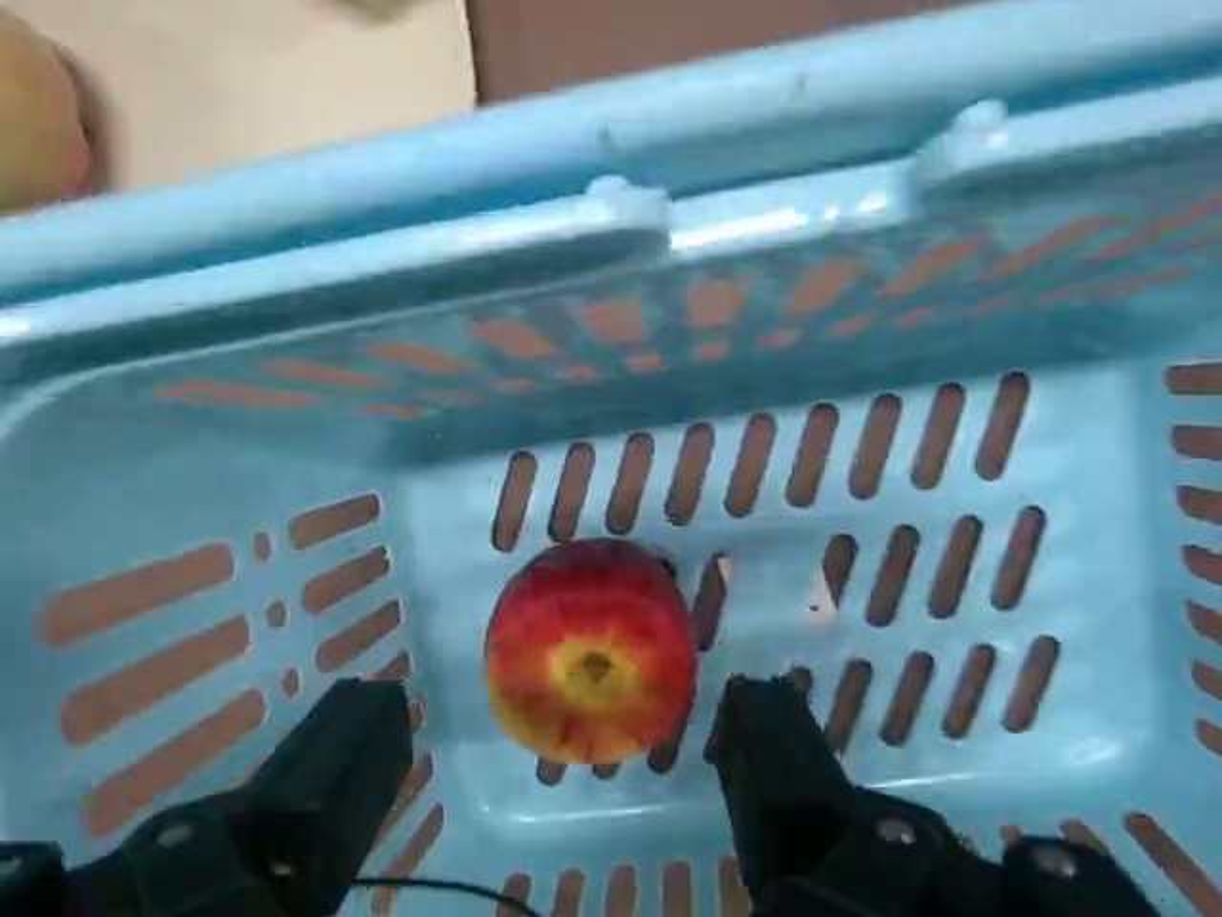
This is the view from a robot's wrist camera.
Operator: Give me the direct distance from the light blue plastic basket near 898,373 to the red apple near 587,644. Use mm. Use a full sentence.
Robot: The estimated distance from the red apple near 587,644 to the light blue plastic basket near 898,373 is 141 millimeters.
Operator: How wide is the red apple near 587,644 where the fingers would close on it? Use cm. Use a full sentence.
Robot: The width across the red apple near 587,644 works out to 6.2 centimeters.
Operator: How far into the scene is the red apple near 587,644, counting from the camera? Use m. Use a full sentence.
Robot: Seen from the camera, the red apple near 587,644 lies at a depth of 0.215 meters.
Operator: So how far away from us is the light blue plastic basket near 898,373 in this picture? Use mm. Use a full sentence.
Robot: The z-distance from the camera to the light blue plastic basket near 898,373 is 254 millimeters.
